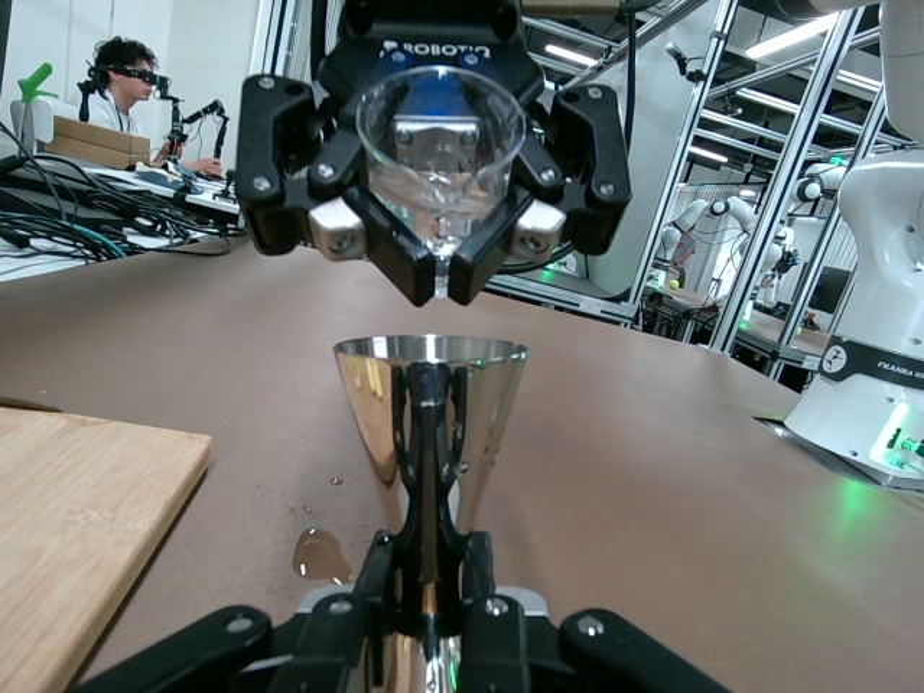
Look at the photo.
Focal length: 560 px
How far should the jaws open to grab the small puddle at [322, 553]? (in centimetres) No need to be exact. 3 centimetres
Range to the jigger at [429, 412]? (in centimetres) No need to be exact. 11 centimetres
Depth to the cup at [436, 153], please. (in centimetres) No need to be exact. 20 centimetres
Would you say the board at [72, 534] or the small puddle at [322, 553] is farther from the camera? The small puddle
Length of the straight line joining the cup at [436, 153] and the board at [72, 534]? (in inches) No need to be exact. 8 inches
